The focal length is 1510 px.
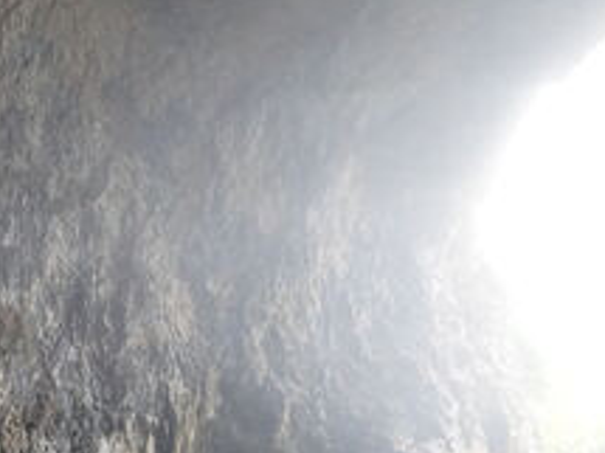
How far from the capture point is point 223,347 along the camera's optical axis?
1378 centimetres

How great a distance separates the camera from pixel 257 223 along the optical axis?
14.2 m

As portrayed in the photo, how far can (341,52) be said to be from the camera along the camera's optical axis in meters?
14.2

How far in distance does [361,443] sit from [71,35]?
582 centimetres

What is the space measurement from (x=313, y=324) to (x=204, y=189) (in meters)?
2.42

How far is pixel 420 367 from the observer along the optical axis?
16637 mm

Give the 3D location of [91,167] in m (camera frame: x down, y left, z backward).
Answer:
(-0.45, 1.58, -11.66)

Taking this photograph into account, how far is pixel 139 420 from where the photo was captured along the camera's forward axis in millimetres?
12247

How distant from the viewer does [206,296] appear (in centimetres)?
1357

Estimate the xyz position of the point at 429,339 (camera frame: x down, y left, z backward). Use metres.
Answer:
(1.27, -1.43, -17.03)

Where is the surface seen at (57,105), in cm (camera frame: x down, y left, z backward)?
(-88, 174, -1112)

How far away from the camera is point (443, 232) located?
58.2ft

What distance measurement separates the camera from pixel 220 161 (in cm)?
1351

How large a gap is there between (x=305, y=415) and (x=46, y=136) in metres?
4.76

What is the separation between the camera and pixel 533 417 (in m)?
19.0
